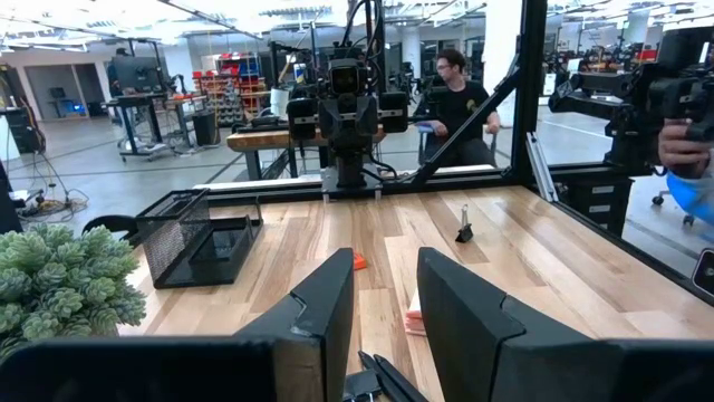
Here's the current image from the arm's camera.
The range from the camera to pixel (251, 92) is 458 cm.
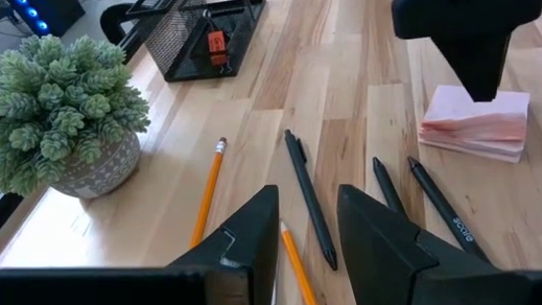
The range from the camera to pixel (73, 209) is 35 cm.
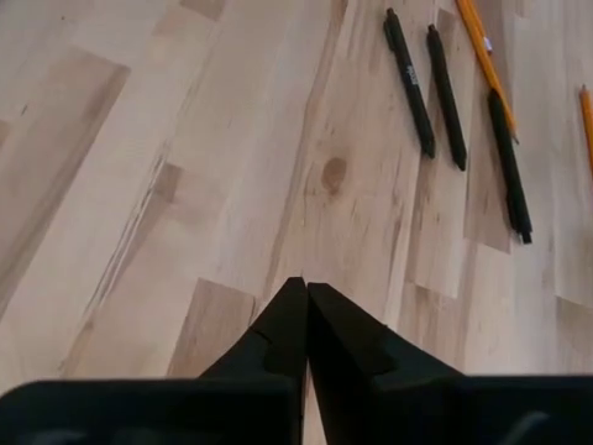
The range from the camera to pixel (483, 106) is 36 cm.
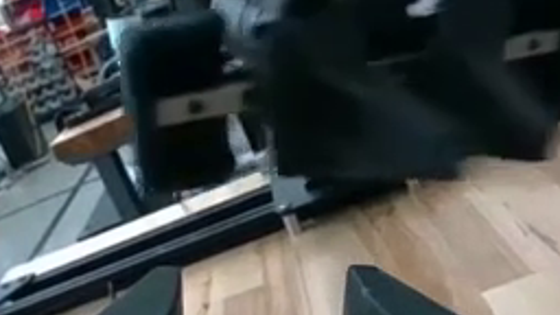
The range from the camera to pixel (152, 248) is 66 cm.
